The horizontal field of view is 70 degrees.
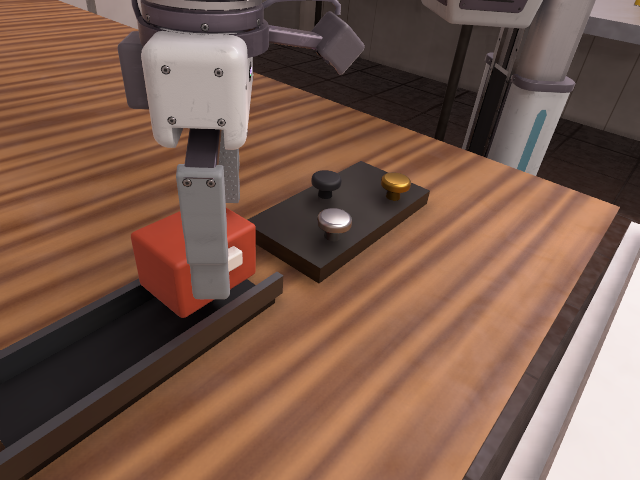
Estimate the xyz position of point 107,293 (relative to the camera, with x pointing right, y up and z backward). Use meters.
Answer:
(-0.196, -0.049, -0.419)

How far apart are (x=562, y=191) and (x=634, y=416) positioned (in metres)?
0.41

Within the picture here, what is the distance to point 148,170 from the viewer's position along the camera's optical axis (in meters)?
0.61

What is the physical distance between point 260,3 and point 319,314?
0.27 meters

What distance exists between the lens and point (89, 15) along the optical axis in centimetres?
127.3

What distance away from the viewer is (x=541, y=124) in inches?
35.31

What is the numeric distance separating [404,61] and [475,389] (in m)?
4.15

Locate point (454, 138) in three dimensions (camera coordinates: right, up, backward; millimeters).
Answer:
(876, 661, -2963)

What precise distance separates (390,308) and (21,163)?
20.12 inches

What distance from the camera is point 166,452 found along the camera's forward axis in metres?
0.30

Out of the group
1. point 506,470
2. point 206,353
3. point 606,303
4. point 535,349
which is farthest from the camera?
point 606,303

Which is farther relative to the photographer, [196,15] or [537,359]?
[537,359]

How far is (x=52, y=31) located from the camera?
3.644 feet

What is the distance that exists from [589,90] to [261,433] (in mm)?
3744

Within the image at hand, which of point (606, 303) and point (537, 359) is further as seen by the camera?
point (537, 359)

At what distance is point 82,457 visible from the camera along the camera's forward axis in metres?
0.30

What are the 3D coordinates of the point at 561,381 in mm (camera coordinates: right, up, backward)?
(202, -118, -380)

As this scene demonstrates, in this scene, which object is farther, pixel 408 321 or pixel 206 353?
pixel 408 321

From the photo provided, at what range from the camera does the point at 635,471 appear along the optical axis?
29.0 centimetres

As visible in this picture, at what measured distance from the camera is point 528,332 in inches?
16.65

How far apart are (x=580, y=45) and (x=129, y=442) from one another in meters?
3.79

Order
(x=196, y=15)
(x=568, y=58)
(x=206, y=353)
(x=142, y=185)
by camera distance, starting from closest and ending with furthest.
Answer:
(x=196, y=15), (x=206, y=353), (x=142, y=185), (x=568, y=58)

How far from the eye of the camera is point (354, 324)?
0.41m
